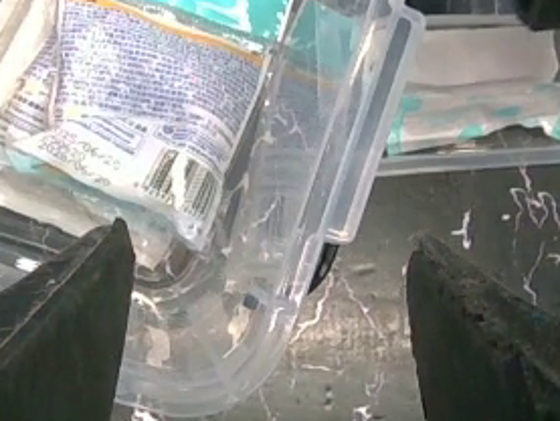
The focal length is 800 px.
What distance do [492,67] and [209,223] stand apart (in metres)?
0.148

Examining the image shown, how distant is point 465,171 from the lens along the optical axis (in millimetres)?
332

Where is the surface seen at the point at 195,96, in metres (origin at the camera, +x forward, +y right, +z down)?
(0.257, -0.028, -0.037)

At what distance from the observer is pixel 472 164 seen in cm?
33.2

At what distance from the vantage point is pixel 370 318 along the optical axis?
0.328 meters

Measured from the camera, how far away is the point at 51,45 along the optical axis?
260 mm

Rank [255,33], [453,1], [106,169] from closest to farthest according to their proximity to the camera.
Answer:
[106,169] → [255,33] → [453,1]

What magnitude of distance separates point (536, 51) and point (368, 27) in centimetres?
16.2

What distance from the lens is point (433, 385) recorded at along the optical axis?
12.6 cm

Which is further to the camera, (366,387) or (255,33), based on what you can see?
(366,387)

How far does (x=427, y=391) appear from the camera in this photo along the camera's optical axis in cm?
13.0

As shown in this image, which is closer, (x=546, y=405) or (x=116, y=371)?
(x=546, y=405)

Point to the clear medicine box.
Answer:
(391,47)

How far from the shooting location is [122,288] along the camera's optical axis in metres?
0.144

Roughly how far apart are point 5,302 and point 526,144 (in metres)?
0.270

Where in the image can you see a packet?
(148, 98)

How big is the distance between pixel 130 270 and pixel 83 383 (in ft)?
0.120

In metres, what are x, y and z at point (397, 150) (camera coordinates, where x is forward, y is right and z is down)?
(0.323, 0.048, -0.025)

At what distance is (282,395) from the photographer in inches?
12.69
